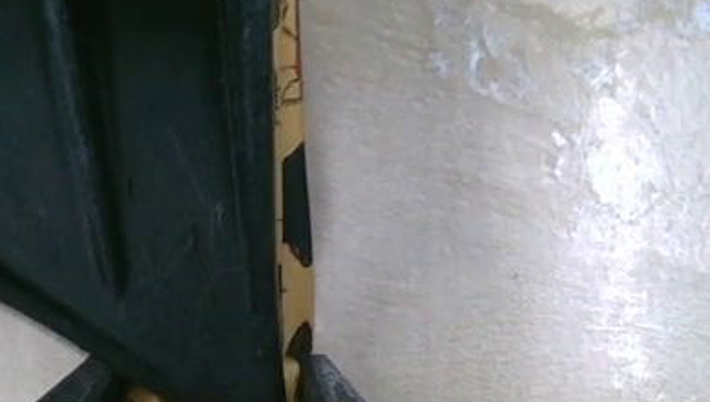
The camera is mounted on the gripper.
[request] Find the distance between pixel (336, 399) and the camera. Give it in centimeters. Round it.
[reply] Approximately 11cm.
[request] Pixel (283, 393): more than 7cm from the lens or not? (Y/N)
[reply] Y
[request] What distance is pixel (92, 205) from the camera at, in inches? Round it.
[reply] About 4in from the camera.
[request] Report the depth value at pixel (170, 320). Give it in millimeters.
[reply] I'd estimate 110mm.
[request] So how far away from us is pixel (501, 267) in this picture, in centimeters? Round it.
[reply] Roughly 16cm.
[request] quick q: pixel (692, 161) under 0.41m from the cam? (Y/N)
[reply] Y
